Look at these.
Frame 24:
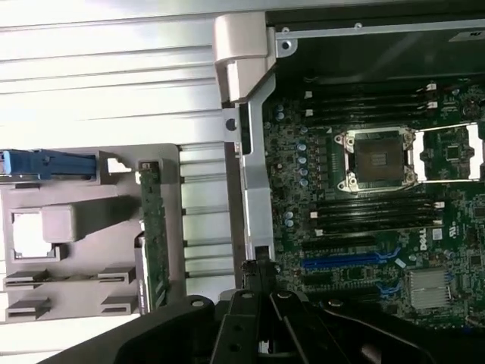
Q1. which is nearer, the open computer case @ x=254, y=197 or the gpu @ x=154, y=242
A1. open computer case

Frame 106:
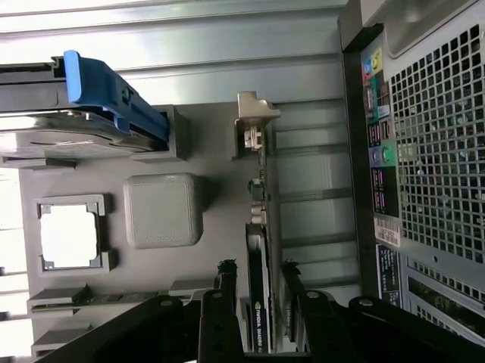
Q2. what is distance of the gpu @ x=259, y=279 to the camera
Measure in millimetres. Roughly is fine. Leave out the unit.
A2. 183

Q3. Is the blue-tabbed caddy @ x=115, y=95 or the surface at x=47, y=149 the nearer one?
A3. blue-tabbed caddy @ x=115, y=95

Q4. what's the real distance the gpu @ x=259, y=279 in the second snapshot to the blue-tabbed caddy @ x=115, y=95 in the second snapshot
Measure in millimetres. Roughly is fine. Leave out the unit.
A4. 130

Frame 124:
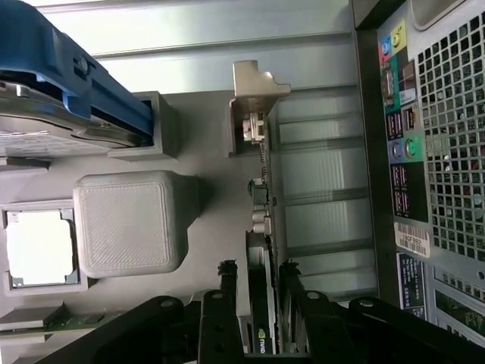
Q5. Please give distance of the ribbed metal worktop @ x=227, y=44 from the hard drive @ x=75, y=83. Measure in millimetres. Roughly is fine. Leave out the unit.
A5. 158

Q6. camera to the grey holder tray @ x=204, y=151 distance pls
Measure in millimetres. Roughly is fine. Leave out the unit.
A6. 219

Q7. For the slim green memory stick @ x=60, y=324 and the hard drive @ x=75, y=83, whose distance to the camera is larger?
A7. slim green memory stick

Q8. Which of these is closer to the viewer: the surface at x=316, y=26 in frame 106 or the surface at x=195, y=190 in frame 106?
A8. surface at x=195, y=190 in frame 106

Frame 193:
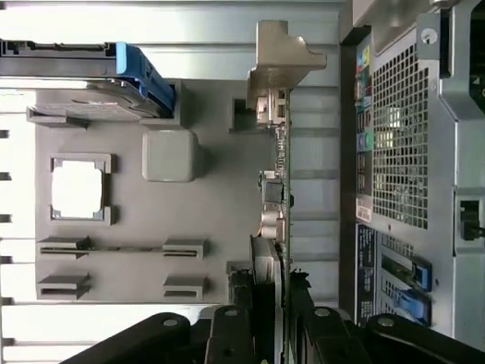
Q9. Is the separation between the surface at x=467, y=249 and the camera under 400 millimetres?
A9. Yes

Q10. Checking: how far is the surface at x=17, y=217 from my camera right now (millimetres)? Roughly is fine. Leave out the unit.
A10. 349

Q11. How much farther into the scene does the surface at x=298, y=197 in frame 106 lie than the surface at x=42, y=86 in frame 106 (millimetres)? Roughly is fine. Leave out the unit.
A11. 160

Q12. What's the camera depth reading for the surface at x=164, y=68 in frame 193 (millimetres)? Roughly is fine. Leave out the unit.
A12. 341

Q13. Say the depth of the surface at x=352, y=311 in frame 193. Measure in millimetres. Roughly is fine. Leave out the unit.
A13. 334

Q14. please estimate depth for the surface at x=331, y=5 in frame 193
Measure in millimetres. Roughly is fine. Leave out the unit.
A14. 335

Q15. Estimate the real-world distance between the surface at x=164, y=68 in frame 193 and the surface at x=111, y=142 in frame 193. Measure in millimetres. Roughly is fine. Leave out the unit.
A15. 85

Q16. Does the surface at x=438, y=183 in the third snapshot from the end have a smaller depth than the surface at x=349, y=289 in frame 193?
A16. Yes

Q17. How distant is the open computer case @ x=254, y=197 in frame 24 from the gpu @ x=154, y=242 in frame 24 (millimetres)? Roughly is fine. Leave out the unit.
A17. 154

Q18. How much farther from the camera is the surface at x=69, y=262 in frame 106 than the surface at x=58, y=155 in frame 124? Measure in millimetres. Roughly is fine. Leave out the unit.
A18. 41

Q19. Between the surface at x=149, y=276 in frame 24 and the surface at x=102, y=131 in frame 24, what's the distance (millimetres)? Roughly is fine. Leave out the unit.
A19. 193

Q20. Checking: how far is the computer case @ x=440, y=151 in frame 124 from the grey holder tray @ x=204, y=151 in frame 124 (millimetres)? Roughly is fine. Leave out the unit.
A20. 148

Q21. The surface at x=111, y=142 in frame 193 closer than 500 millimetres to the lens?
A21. Yes

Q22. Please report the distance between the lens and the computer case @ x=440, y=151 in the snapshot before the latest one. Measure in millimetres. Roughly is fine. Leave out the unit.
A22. 161

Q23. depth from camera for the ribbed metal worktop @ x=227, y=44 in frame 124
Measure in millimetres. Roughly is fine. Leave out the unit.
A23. 223

